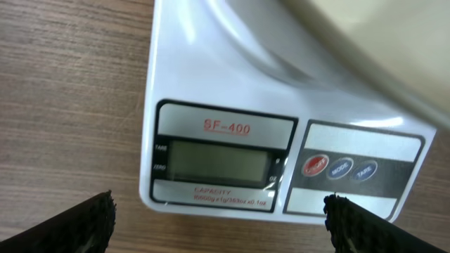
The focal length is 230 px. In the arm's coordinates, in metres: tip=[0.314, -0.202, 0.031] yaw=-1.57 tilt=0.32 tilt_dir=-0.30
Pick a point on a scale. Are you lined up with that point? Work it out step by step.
Scale: pixel (260, 143)
Spot straight below the gripper: (219, 184)
Error right in the image ≈ 0.021 m
Error up in the image ≈ 0.022 m
Image right, in the arm's axes = (cos(yaw), sin(yaw)) = (cos(-1.57), sin(-1.57)) = (0.001, -1.000)
Image up, in the arm's axes = (-sin(yaw), cos(yaw)) = (1.000, 0.001)
Move = error right × image right + error up × image up = 0.021 × (0.001, -1.000) + 0.022 × (1.000, 0.001) = (0.022, -0.021) m
Target = tip + move = (0.314, -0.202) + (0.022, -0.021) = (0.336, -0.223) m
Length of the move = √(0.022² + (-0.021)²) = 0.030 m
Lined up (within 0.02 m)? 0.030 ≥ 0.02, so no
